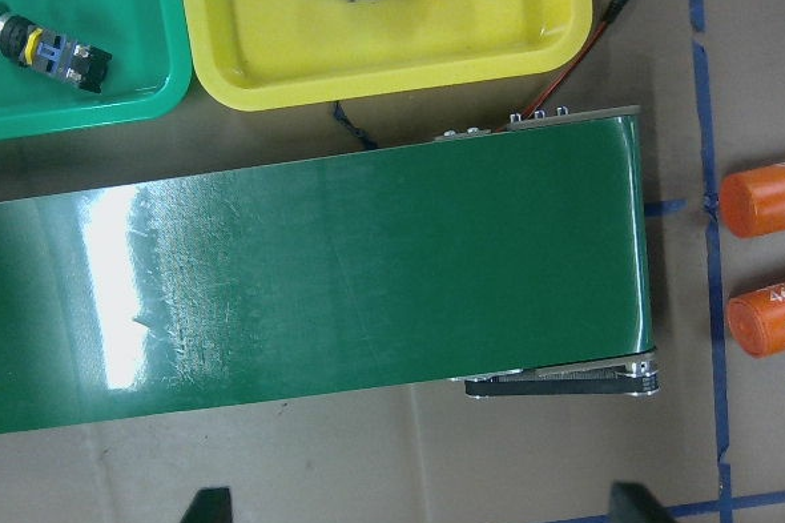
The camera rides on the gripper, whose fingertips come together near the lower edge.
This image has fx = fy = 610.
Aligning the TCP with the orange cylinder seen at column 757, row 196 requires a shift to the right.
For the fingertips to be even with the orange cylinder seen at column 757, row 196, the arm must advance 277 mm.
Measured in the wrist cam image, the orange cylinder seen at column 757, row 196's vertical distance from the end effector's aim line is 88 mm up.
